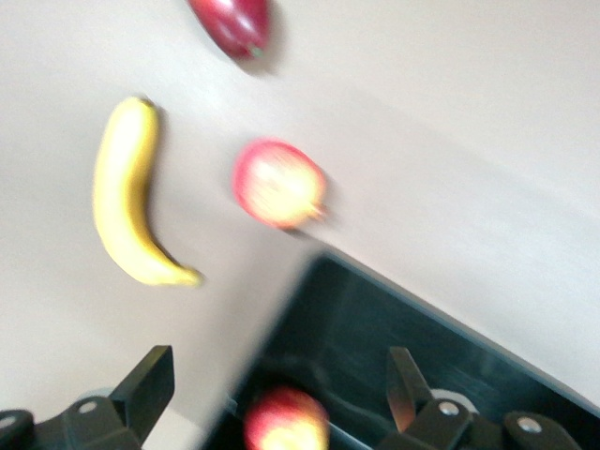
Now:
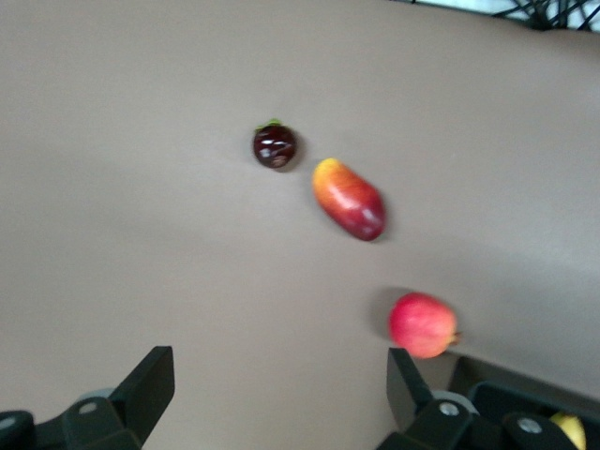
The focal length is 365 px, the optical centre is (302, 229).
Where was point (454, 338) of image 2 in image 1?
[315, 211]
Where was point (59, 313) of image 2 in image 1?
out of view
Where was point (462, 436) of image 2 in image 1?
on the gripper
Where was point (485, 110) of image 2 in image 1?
out of view
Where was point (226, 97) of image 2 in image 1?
out of view
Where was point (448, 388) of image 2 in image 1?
[303, 286]
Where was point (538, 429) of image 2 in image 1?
on the gripper
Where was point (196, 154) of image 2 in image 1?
out of view
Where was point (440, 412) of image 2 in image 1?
on the gripper
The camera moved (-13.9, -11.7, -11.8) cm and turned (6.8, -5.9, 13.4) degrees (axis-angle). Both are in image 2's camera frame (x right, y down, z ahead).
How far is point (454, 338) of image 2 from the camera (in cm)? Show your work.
Same point in image 1: (315, 211)
Lens distortion: small
Corrected for the turn = (315, 211) rotated by (-6.8, 5.9, -13.4) degrees = (353, 247)
Shift in x = 353 - 454 = -101 px
Pixels from centre = 353 - 302 = 51 px
Depth = (focal length · move right - pixels from centre · move ahead) / shift = (365 · (-13.9) - 51 · (-11.8)) / (-101) = (-5073.5 - (-601.8)) / (-101) = -4471.7 / (-101) = 44.3 cm
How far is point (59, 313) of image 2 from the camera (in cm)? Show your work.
Same point in image 1: out of view, so can't triangulate
Depth ≈ 59.8 cm
